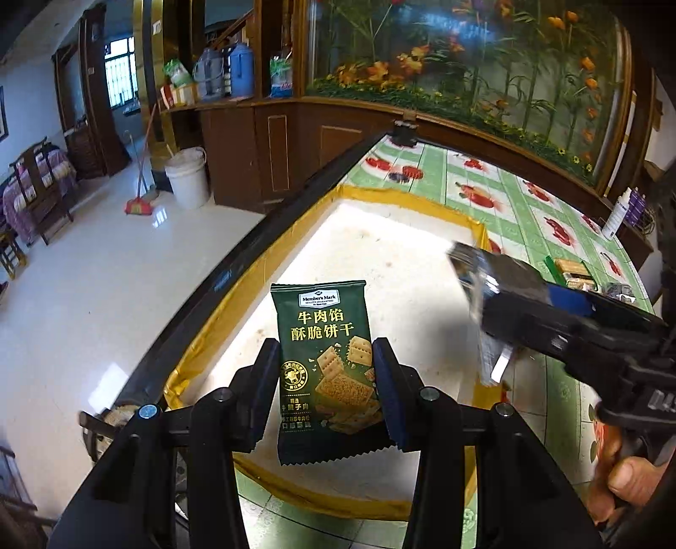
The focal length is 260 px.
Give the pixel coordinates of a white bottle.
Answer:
(616, 213)

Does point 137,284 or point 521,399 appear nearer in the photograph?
point 521,399

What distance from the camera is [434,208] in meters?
0.273

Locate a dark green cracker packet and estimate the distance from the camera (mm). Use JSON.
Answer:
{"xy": [325, 368], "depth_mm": 111}

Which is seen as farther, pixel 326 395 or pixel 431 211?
pixel 431 211

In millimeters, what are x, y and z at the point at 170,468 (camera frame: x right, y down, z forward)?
(-45, 56, 50)

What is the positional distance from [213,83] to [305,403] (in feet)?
5.474

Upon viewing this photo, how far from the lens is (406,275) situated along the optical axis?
0.819ft

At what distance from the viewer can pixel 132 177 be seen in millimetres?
2189

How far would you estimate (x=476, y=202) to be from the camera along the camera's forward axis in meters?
0.379

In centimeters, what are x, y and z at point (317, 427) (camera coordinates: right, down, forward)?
(-0.3, 6.4, 9.7)

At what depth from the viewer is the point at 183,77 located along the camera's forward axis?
1.124 m

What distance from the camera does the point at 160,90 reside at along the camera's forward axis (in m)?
1.170

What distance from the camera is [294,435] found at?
9.6 centimetres

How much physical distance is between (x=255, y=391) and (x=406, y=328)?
15.6 cm

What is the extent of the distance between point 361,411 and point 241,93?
163.7 centimetres

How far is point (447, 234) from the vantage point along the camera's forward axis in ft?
0.924

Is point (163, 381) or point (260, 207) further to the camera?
point (260, 207)

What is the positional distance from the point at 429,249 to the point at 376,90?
1.185 m
